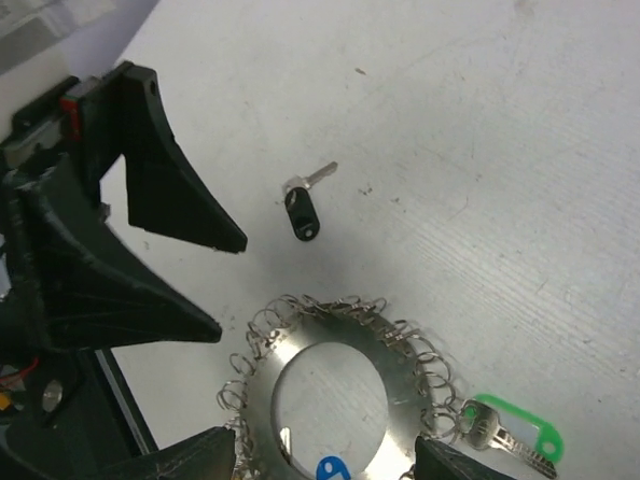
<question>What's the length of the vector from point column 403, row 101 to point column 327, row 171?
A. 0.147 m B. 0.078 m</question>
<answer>B.</answer>
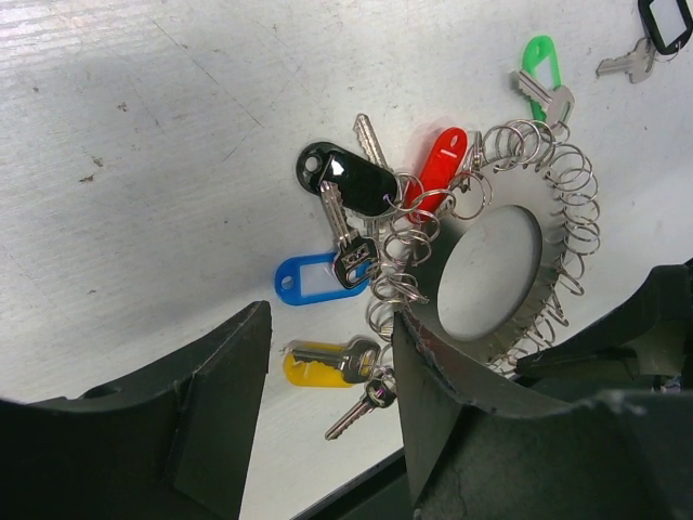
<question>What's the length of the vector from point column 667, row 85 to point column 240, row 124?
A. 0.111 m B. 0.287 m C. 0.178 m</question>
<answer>B.</answer>
